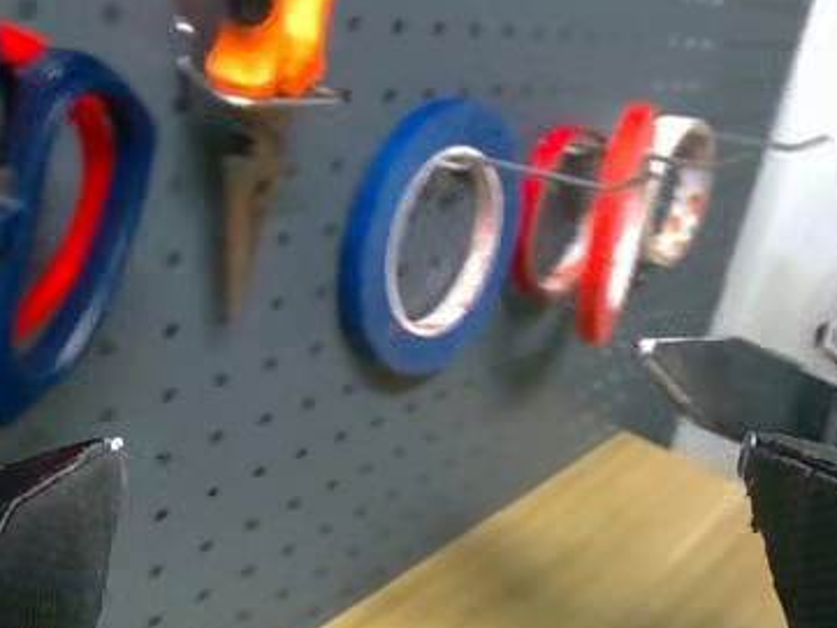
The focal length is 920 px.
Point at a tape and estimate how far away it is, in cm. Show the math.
Position in the image: (441, 130)
Edges: (388, 367), (476, 103)
Apparent size = sqrt((476 - 388)^2 + (367 - 103)^2) = 278 px
True size: about 10.8 cm
Distance from the camera = focal length * true size / apparent size = 920 * 10.8 / 278 = 35.7 cm
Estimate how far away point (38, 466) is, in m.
0.09
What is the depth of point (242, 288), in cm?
29.5
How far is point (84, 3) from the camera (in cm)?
22.5
